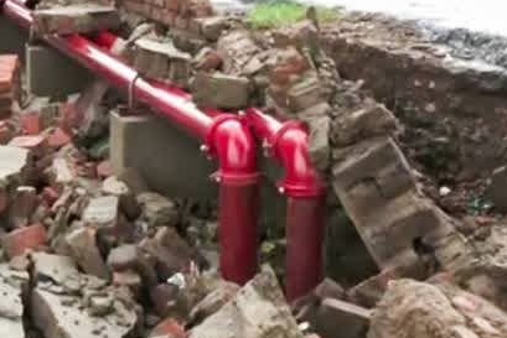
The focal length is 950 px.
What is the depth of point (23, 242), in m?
4.680
